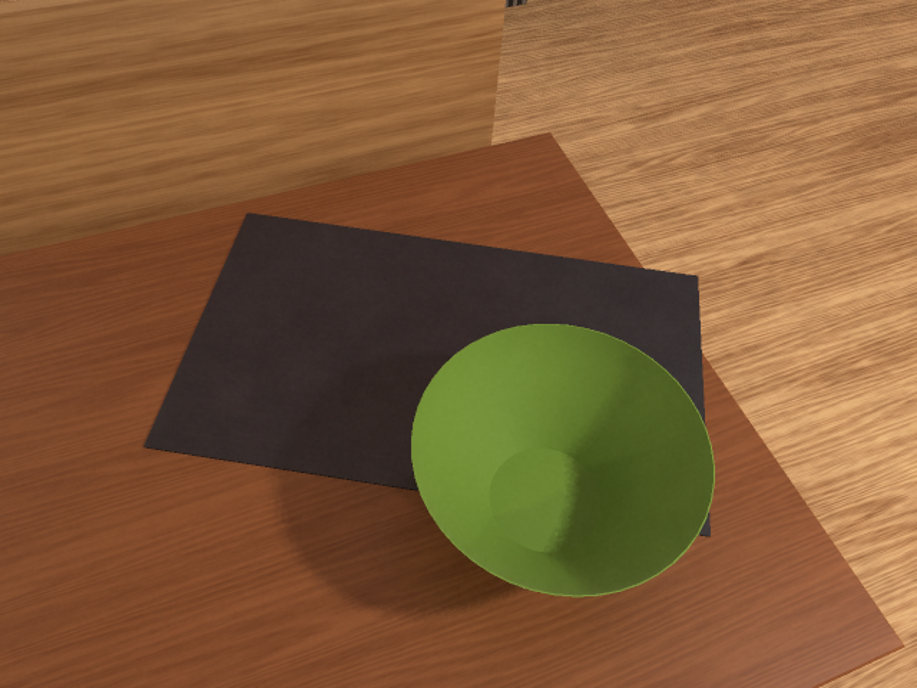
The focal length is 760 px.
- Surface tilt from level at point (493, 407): 52 deg
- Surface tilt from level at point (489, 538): 50 deg
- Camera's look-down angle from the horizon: 54 deg
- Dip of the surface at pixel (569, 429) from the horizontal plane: 49 deg
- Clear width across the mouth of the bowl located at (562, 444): 233 millimetres
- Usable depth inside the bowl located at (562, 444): 100 millimetres
